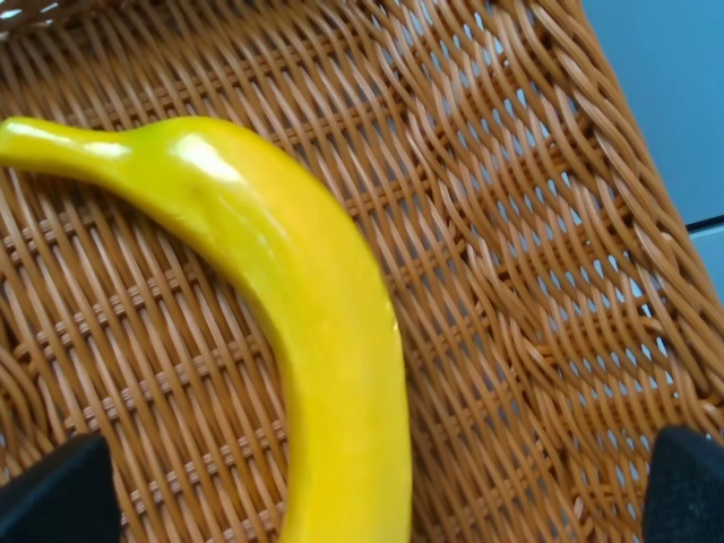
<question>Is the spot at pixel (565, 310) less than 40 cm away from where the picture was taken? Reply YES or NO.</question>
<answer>YES</answer>
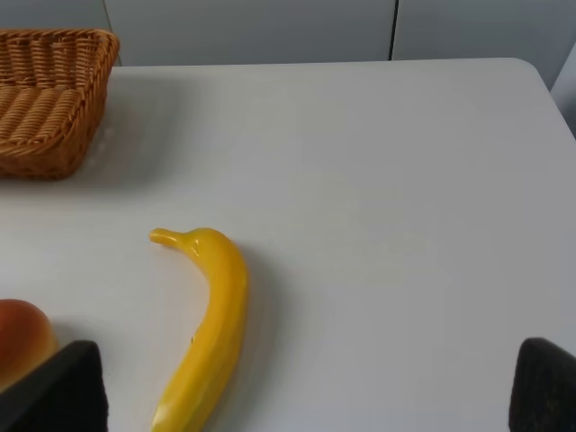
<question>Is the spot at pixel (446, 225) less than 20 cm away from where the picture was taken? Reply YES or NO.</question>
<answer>NO</answer>
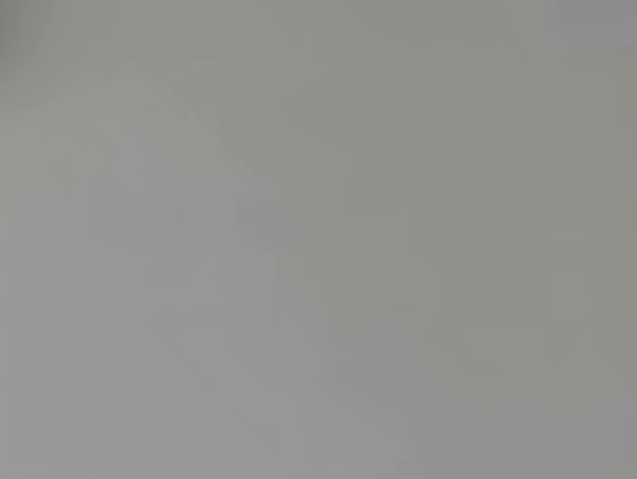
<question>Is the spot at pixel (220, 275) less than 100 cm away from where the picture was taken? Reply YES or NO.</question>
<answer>YES</answer>
